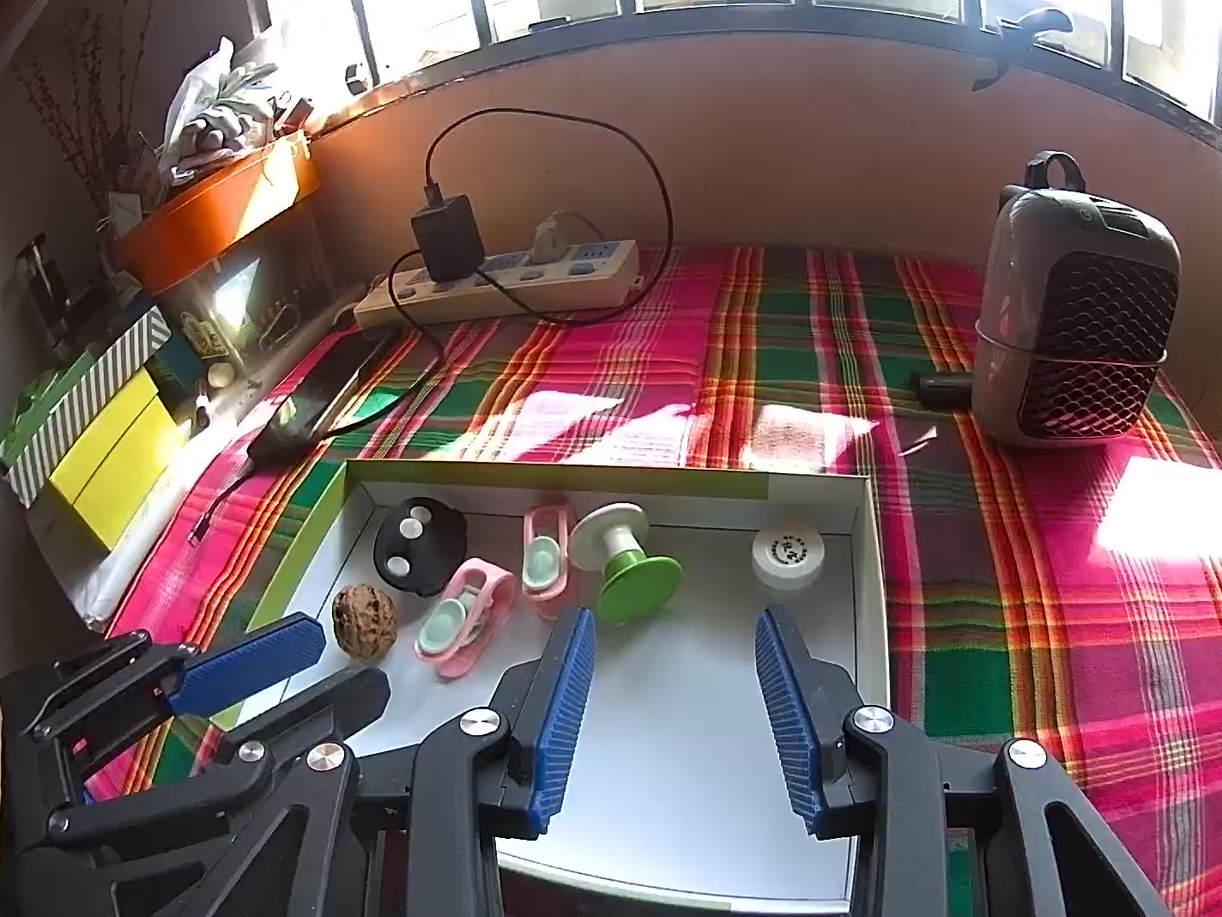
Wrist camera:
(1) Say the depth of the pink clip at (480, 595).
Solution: It's roughly 19 cm from the lens.
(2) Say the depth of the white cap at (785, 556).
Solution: It's roughly 19 cm from the lens.
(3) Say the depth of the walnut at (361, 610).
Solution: It's roughly 18 cm from the lens.
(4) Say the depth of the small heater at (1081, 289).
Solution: It's roughly 16 cm from the lens.
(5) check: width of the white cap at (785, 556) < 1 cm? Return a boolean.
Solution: false
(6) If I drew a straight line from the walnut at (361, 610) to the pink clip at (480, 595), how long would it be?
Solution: The distance is about 5 cm.
